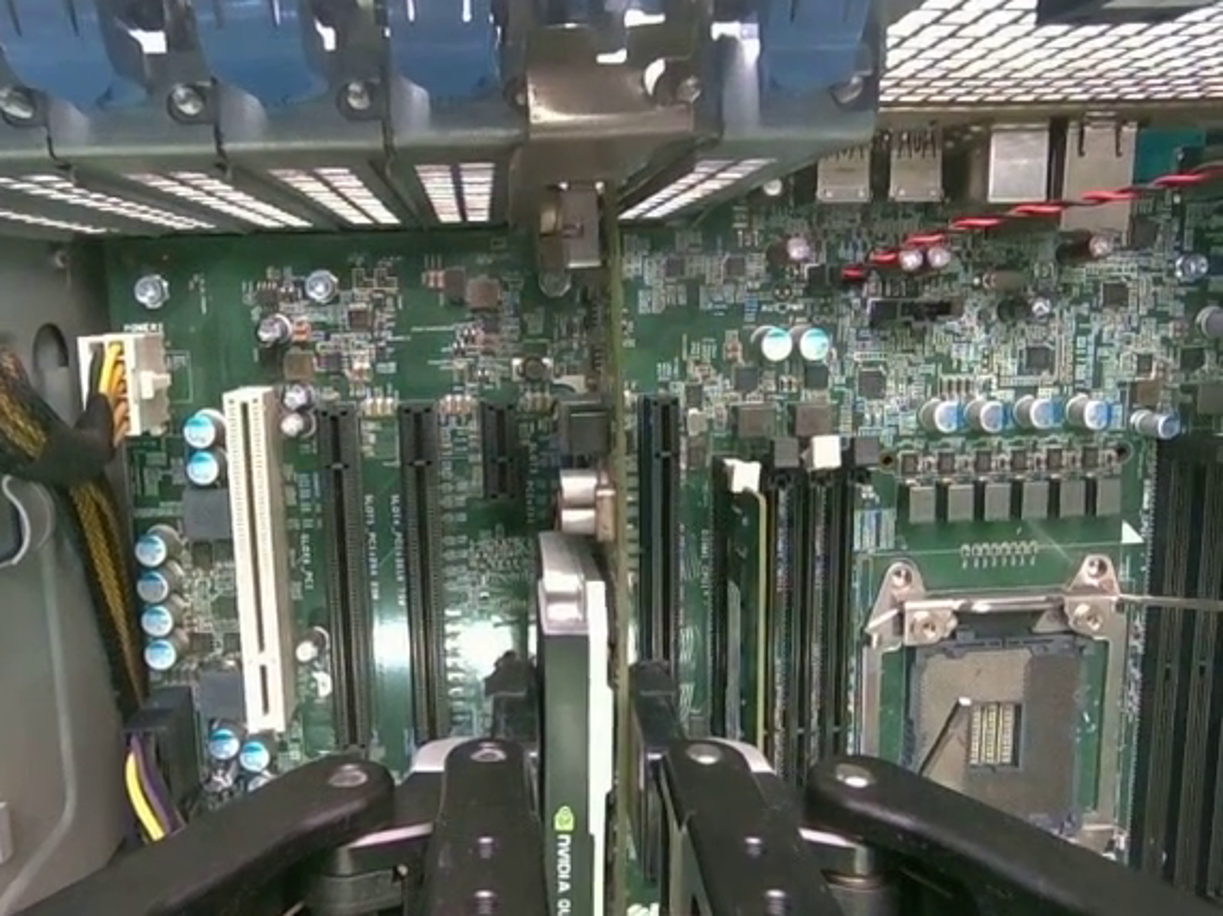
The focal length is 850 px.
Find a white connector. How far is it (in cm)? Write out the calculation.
Position in the image: (252, 406)
Edge pixels: (249, 387), (272, 729)
Size in pixels = sqrt((272 - 249)^2 + (729 - 387)^2) = 343 px
Real size ≈ 8.6 cm
Distance = focal length * real size / size in pixels = 850 * 8.6 / 343 = 21.3 cm
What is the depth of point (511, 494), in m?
0.217
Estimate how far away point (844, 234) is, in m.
0.218
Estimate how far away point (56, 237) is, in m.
0.191
